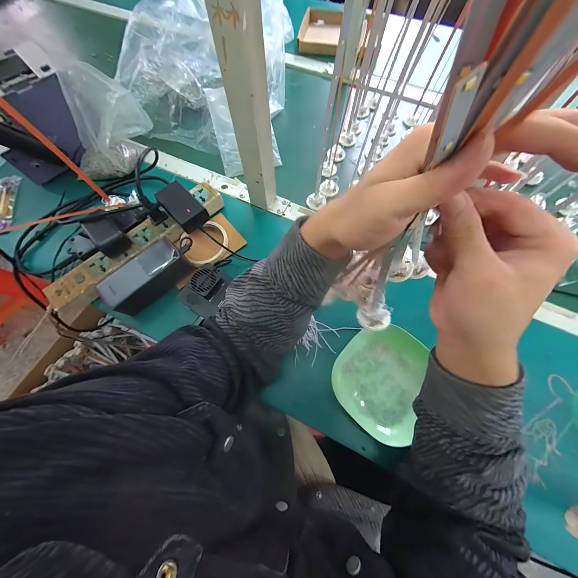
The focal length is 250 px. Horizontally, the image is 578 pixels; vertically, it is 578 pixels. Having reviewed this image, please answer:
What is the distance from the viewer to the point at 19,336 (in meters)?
1.210

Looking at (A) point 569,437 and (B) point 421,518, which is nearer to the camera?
(B) point 421,518

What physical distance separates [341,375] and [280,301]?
0.178m

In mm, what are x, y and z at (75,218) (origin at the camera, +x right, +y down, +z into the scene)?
(-369, -121, 434)

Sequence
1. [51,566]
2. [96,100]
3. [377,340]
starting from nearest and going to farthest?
[51,566], [377,340], [96,100]

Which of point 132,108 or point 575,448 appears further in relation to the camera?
point 132,108

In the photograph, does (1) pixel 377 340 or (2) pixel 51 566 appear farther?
(1) pixel 377 340

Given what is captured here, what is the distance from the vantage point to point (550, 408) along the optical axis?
14.13 inches

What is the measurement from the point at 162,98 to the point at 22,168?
0.318 metres

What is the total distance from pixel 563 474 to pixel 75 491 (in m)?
0.531

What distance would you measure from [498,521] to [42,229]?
2.556ft

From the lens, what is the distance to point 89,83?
0.434 metres

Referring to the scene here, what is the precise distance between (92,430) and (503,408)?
11.48 inches

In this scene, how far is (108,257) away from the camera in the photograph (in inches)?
16.55

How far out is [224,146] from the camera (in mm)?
538

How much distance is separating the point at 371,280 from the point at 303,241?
5.76 inches

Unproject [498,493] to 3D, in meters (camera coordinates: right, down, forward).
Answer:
(0.182, 0.179, 0.220)

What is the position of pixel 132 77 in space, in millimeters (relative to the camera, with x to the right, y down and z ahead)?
(-324, -438, 522)

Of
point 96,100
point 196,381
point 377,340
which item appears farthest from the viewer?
point 96,100

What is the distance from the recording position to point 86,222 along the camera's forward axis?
411 millimetres

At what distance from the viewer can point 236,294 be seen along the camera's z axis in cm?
30.2

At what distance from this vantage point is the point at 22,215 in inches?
20.77

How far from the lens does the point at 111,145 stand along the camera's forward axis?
49.1 centimetres
